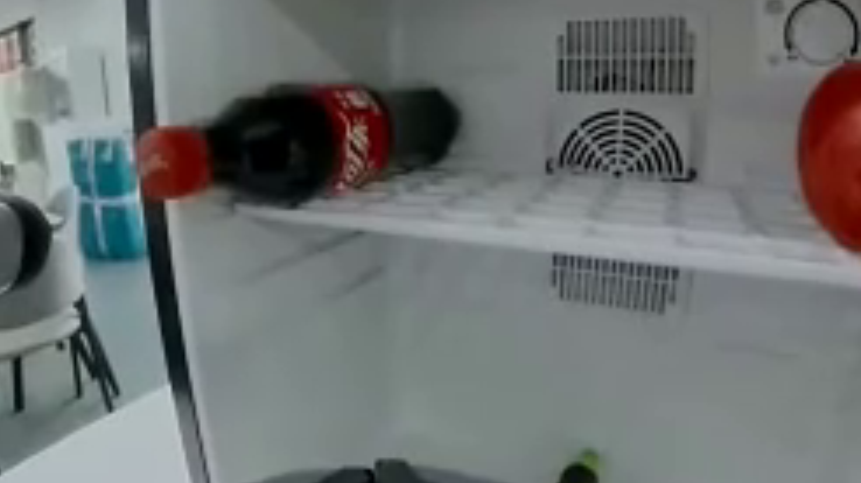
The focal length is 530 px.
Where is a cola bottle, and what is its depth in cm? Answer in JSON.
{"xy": [292, 148], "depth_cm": 24.2}
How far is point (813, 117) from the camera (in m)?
0.16
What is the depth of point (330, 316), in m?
0.36
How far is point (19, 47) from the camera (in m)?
4.55
